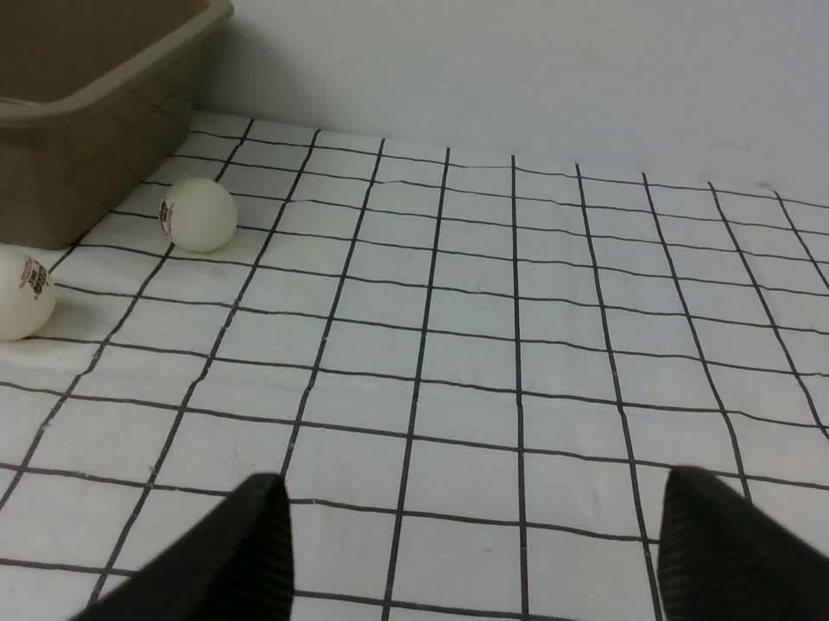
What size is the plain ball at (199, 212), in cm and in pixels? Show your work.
Real size ≈ 3.9 cm
Edges: (182, 248), (215, 182)
Size in the image = √((215 - 182)² + (248 - 182)²) = 74 px
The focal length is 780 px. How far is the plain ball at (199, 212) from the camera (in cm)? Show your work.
Distance = focal length · real size / size in the image = 780 · 3.9 / 74 = 41.1 cm
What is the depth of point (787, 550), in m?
0.089
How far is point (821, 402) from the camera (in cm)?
38.3
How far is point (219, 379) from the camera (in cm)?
34.9
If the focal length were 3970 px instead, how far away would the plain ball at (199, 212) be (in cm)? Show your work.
Distance = focal length · real size / size in the image = 3970 · 3.9 / 74 = 209.2 cm
